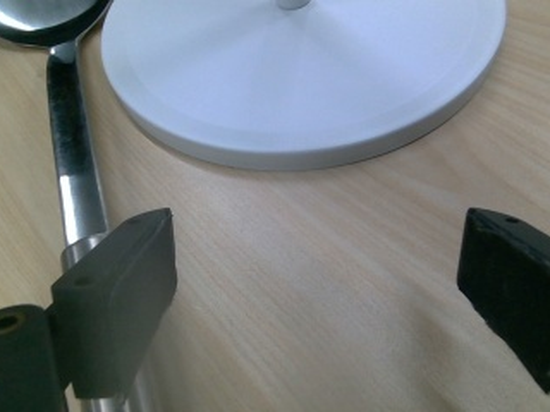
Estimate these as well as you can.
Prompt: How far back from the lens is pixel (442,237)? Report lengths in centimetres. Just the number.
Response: 13.3

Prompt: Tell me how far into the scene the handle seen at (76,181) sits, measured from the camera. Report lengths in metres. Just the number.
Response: 0.153

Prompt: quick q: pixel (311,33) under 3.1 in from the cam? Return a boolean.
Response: False

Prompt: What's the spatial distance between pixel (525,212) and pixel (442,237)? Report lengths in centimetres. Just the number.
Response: 3.3

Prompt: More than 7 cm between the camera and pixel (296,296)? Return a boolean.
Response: True

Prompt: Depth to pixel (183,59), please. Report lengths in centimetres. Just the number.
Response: 18.5

